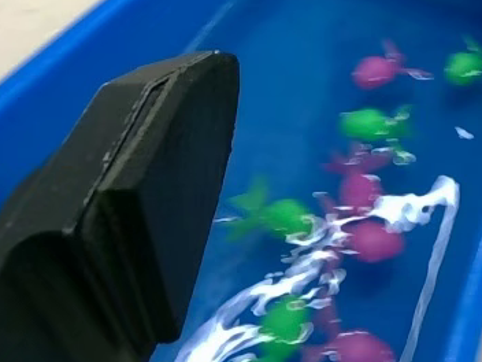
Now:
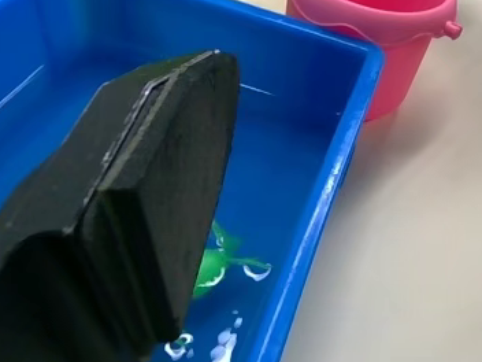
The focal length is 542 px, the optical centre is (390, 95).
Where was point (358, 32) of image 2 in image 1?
out of view
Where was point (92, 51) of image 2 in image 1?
out of view
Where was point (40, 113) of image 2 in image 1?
[269, 1]
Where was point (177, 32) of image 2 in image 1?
out of view
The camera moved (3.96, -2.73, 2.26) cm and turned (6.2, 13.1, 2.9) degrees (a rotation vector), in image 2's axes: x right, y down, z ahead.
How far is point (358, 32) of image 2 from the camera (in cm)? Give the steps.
In image 1: out of view, so can't triangulate
Depth ≈ 30.8 cm
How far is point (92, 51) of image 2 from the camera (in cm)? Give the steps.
In image 1: out of view, so can't triangulate
Depth ≈ 33.0 cm
